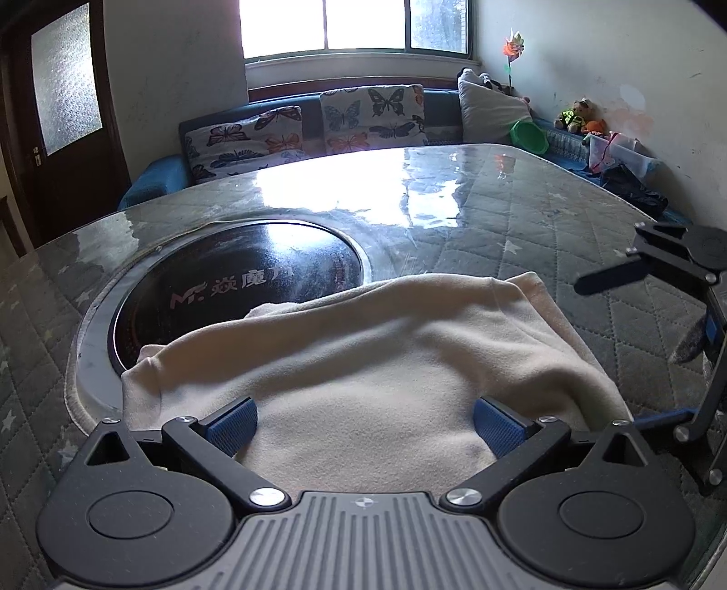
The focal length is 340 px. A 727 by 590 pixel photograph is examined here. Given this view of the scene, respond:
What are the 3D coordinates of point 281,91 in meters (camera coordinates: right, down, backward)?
(-0.552, -1.494, -1.798)

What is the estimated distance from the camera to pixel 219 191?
456 millimetres

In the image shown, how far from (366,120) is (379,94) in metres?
0.185

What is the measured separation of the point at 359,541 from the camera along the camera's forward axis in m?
0.046

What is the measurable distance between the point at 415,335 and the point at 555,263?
0.179 meters

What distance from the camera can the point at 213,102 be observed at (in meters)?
1.445

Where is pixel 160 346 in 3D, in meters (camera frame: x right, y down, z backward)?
(-0.135, 0.019, -0.192)

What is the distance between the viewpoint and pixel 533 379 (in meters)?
0.142

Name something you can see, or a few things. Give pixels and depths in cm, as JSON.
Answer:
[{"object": "cloth", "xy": [363, 363], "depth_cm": 17.3}, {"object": "round dark hob", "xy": [236, 277], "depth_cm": 27.8}, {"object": "worktop", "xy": [522, 218], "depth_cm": 34.2}]

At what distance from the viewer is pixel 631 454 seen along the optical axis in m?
0.066

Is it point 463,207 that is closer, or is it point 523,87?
point 463,207

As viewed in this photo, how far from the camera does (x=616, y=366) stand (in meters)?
0.177

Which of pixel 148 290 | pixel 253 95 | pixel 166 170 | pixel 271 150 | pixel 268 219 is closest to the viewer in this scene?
pixel 148 290

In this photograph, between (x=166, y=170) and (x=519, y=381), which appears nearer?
(x=519, y=381)

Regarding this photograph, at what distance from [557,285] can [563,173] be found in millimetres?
421

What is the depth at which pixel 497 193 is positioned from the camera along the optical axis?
0.404m

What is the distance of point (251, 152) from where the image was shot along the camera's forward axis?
1.449 m

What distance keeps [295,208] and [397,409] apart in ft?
0.996
